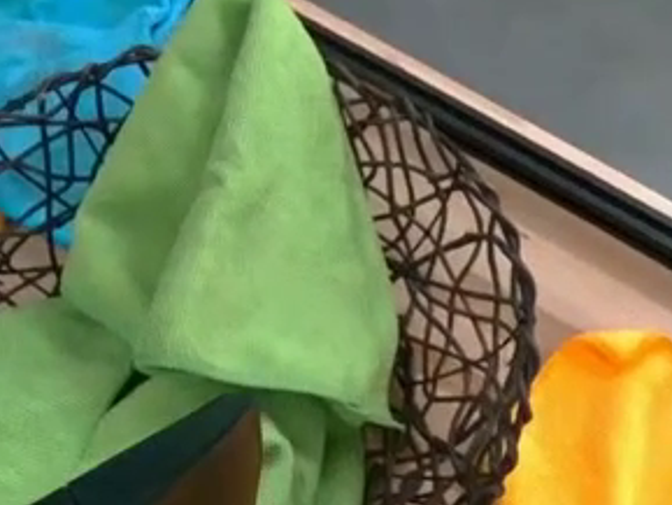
Work out how far the spot at pixel (98, 389) is from the camera's viewpoint. Measure in mm. Answer: 343
Need depth of the spot at pixel (370, 73) from the camera. Measure in mm. Answer: 512
Depth of the spot at pixel (366, 19) from the viewer, in mm? Answer: 1713
Would you say the spot at pixel (666, 238) is behind the spot at pixel (205, 315), depth-wise, from the camera's view? Answer: Yes.
how far away is the spot at pixel (275, 285) from the camera in this shot
Measure in mm. Answer: 344
How far back from the lens is the spot at pixel (559, 471), in mm? Answer: 386
